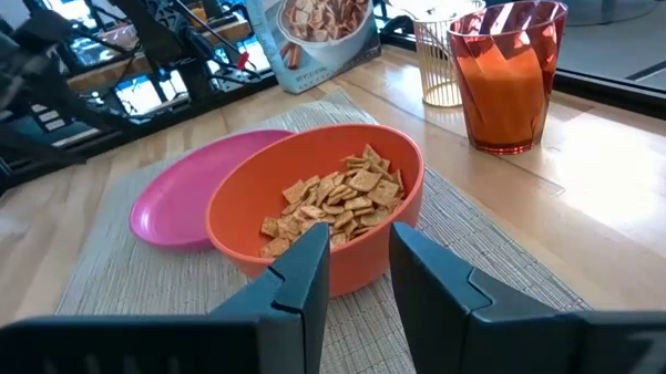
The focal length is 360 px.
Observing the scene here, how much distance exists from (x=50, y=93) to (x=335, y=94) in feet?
1.174

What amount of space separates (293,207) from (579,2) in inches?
157.42

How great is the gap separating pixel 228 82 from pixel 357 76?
0.822 ft

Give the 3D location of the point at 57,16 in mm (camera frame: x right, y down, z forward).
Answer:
(-267, -166, 341)

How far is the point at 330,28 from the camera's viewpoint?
59.5cm

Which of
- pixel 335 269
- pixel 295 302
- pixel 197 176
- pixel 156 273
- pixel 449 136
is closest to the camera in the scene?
pixel 295 302

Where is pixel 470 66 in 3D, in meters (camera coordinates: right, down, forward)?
(0.113, -0.099, 0.294)

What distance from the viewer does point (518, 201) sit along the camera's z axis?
0.910 ft

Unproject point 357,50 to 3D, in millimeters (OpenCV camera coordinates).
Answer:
(43, -244, 635)

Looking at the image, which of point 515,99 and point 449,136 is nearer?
point 515,99

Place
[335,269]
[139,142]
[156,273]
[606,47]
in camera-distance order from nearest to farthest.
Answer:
[335,269], [156,273], [139,142], [606,47]

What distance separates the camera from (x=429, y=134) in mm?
393

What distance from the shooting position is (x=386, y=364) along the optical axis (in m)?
0.203

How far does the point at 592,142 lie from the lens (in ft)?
1.020

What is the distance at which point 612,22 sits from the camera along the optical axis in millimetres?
2670

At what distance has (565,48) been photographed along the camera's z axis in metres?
2.520

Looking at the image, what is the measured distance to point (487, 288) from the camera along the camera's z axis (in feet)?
0.218

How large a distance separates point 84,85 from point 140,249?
41.1cm

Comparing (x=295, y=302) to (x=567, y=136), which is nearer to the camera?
(x=295, y=302)

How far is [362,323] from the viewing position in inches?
8.98

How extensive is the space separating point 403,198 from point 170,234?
0.234m

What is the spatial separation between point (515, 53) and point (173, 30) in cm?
50.3

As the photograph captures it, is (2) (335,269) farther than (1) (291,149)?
No
